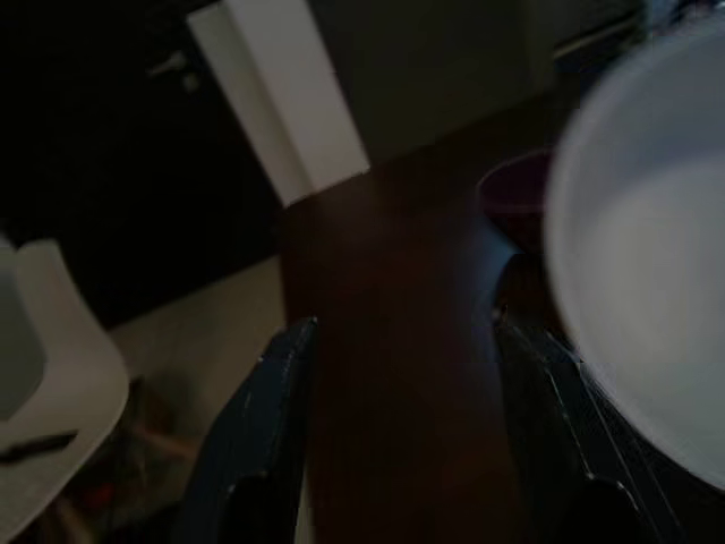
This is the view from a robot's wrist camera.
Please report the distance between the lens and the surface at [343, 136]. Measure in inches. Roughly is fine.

It's about 38 inches away.

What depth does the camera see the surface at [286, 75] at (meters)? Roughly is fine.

Looks like 0.89 meters.

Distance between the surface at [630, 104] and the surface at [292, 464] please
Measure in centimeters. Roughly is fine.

About 16 centimeters, straight-line.

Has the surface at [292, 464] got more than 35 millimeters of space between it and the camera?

yes

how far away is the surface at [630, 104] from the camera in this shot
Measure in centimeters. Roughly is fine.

16 centimeters, roughly.

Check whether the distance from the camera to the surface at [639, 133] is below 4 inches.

no

